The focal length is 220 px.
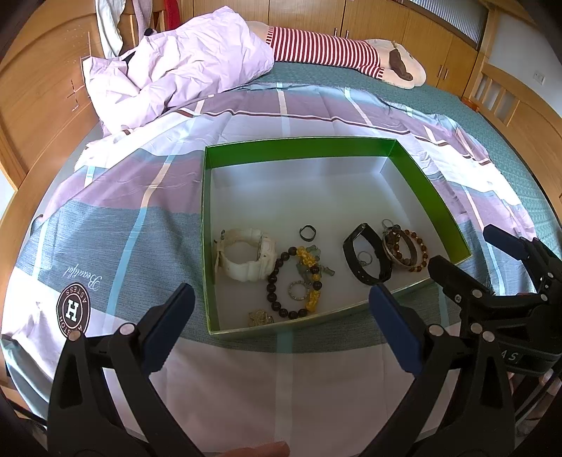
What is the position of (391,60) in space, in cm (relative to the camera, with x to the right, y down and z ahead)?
(49.5, -73.1, 66.7)

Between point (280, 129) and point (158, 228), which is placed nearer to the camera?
point (158, 228)

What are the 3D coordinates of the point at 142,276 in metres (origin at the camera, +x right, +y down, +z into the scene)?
(-0.164, 0.061, 0.214)

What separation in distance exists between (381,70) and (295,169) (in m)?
0.83

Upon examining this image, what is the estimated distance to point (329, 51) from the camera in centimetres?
69.7

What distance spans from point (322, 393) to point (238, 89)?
0.64 metres

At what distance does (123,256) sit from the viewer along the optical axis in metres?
0.22

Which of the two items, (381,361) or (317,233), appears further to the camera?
(317,233)

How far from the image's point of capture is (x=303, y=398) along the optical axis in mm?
158

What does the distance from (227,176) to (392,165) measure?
0.25m

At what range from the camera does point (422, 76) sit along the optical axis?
71.3 centimetres

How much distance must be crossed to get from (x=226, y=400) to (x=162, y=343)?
0.504 feet

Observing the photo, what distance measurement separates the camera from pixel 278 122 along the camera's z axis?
1.342 feet

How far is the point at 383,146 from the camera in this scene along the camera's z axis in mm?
288

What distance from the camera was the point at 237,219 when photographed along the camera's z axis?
0.874ft

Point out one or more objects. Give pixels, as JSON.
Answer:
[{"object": "small dark ring", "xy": [307, 233]}, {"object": "white watch", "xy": [242, 258]}, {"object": "dark bead bracelet", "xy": [281, 285]}]

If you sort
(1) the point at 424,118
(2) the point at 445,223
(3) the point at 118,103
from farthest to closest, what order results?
(1) the point at 424,118 > (3) the point at 118,103 > (2) the point at 445,223

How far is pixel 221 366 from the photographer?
171mm
